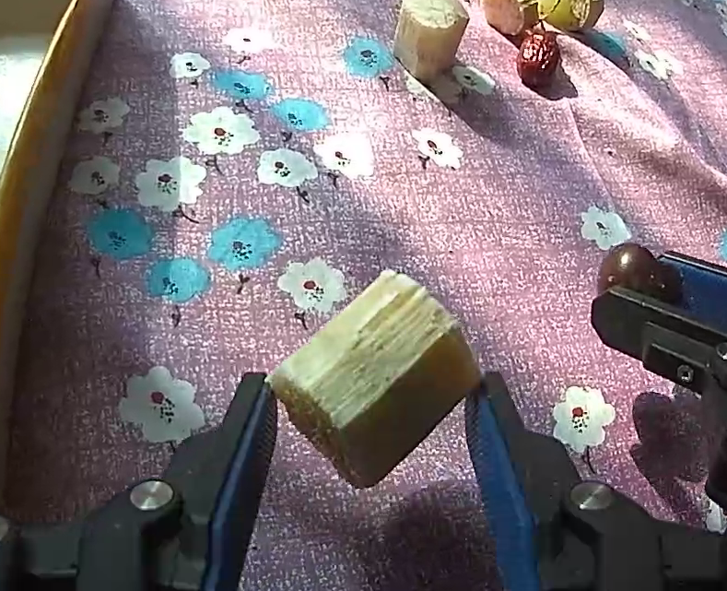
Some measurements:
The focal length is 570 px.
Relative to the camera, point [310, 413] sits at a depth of 10.3 cm.
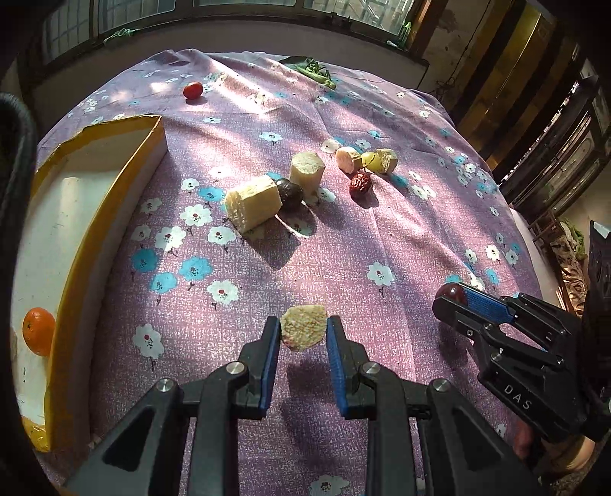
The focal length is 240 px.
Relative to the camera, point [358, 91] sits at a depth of 38.8 cm.
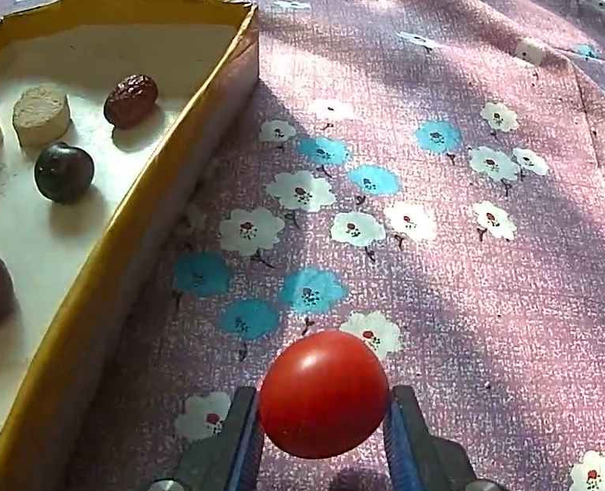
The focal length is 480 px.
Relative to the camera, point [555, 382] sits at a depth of 15.7 cm.
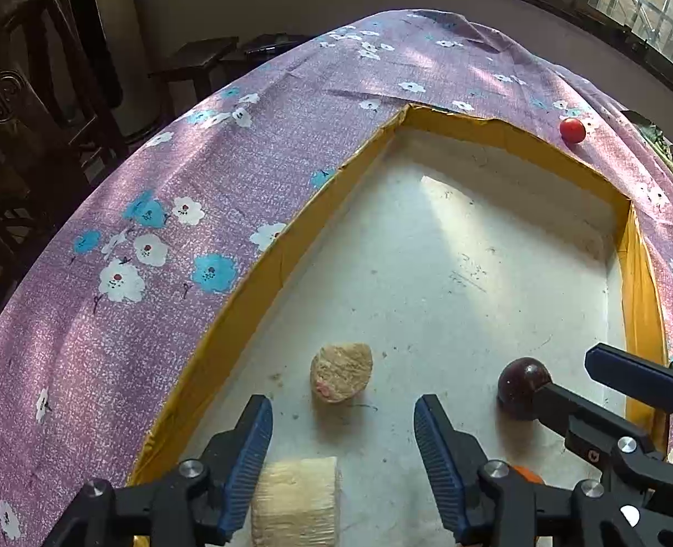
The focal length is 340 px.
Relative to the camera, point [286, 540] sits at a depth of 7.9 cm.
